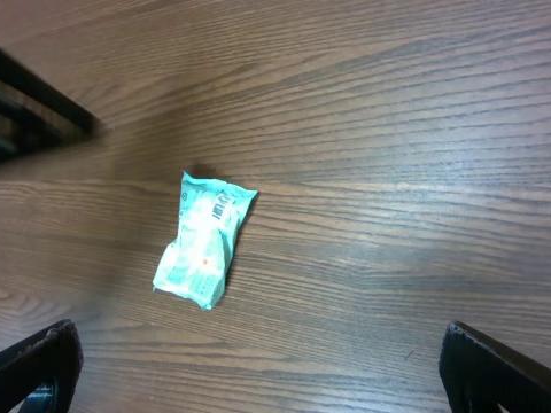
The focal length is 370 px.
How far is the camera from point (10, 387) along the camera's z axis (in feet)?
0.222

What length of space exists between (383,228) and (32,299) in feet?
1.567

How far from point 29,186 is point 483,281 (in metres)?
0.560

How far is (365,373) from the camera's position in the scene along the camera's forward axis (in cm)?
32.3

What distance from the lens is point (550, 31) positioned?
0.916 ft

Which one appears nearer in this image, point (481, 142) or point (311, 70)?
point (481, 142)

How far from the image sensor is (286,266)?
354mm

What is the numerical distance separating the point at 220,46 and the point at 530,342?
1.246 ft

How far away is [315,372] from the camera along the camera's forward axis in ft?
1.117

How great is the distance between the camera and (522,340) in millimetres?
280

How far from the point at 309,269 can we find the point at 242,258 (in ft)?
0.228

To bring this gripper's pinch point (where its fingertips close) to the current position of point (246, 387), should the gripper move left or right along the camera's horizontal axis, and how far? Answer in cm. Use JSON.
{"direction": "left", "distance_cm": 2.5}

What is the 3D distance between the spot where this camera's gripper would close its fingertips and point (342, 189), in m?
0.254

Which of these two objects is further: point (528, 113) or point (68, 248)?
point (68, 248)

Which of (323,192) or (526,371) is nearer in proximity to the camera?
(526,371)

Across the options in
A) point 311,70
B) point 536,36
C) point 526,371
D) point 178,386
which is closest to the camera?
point 526,371

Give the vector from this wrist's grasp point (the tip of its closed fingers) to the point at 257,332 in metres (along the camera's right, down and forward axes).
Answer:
(-0.013, 0.088, 0.269)

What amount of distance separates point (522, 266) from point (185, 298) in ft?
1.012

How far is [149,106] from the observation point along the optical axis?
1.396 feet

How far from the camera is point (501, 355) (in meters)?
0.075

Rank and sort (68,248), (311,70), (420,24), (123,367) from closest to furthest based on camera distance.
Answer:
(420,24) → (311,70) → (123,367) → (68,248)

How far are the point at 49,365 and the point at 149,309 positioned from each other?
35.9cm

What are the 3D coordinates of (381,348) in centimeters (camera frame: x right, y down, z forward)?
(8.9, 12.0, 31.9)

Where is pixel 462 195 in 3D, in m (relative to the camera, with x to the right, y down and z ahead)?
(0.146, -0.009, 0.299)

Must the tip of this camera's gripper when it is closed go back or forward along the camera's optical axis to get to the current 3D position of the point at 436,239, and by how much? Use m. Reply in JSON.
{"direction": "forward", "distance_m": 0.210}

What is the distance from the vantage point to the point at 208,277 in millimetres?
362

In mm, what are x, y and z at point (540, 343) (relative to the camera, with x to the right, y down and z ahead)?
(191, 99, 276)
